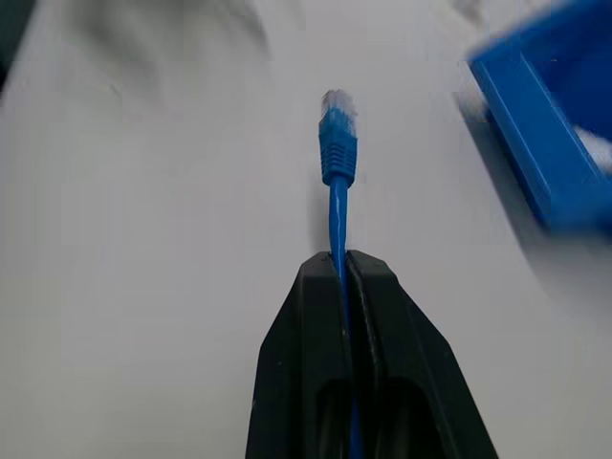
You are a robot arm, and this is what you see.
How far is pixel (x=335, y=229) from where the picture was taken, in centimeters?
10.1cm
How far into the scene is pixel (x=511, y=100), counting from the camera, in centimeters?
21.1cm
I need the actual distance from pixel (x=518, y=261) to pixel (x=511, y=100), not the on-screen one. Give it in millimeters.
91mm
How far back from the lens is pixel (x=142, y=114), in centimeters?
18.6cm
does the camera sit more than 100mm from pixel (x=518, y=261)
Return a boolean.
true
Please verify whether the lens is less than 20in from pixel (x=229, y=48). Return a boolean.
true
